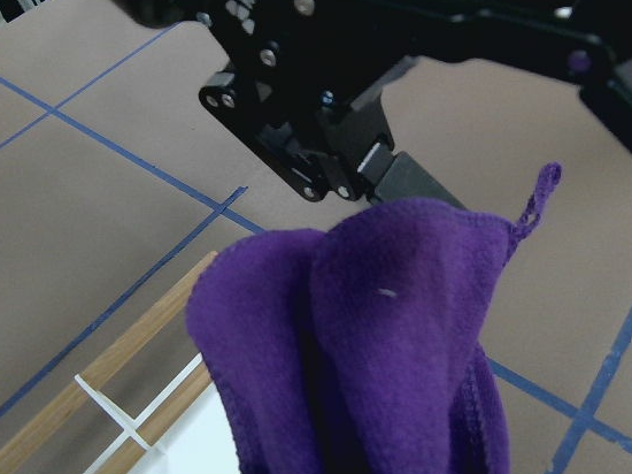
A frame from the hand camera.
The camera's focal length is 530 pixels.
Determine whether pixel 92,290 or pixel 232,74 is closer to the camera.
Pixel 232,74.
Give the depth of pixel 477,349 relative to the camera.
About 150 mm.
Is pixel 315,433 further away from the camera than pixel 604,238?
No.
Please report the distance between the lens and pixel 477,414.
About 145 mm.
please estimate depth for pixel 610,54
About 108 mm.
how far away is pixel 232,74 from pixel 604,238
About 419 mm.
